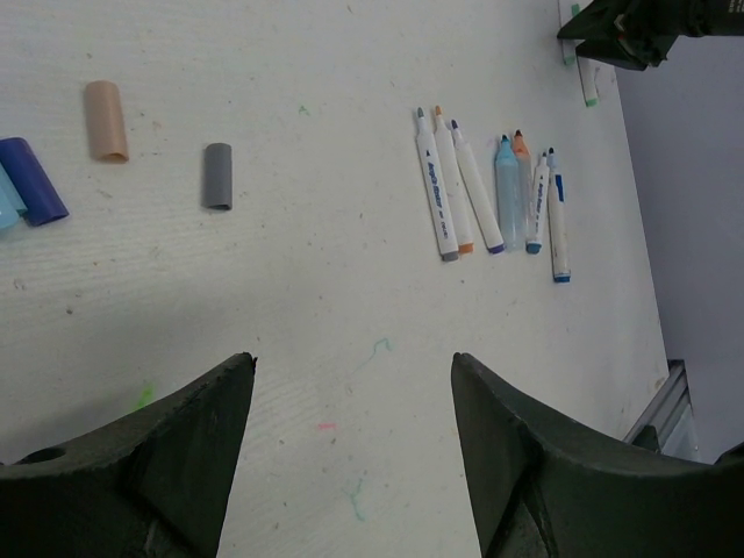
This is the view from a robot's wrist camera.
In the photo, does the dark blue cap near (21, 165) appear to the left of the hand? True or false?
true

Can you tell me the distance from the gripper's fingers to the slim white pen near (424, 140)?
218 mm

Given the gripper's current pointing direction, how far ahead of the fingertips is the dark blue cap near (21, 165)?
57 mm

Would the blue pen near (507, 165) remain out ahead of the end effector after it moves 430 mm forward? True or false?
false

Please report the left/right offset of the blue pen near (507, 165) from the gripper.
right by 119 mm

